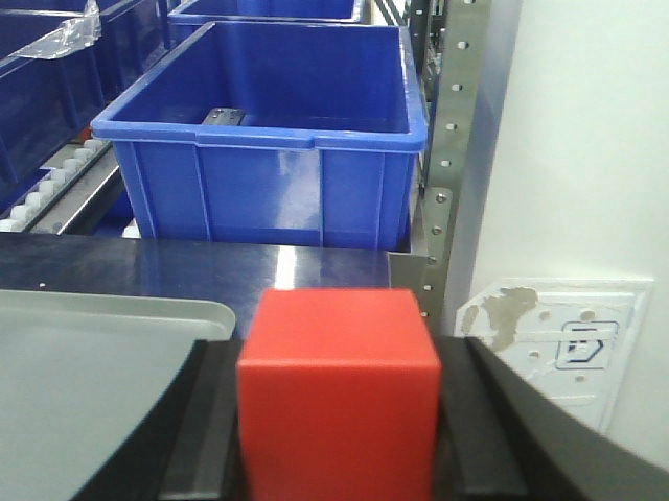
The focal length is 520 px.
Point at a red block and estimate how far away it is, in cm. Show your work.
Position in the image: (336, 406)
Opposite edges: (237, 394), (439, 394)
Size in the image = 439 - 237 = 202 px
Real size ≈ 3.2 cm
Distance = focal length · real size / size in the image = 520 · 3.2 / 202 = 8.2 cm
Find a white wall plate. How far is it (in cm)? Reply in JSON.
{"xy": [563, 346], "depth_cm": 89.0}
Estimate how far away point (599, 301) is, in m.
0.85
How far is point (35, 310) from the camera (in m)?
0.46
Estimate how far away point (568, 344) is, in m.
0.89
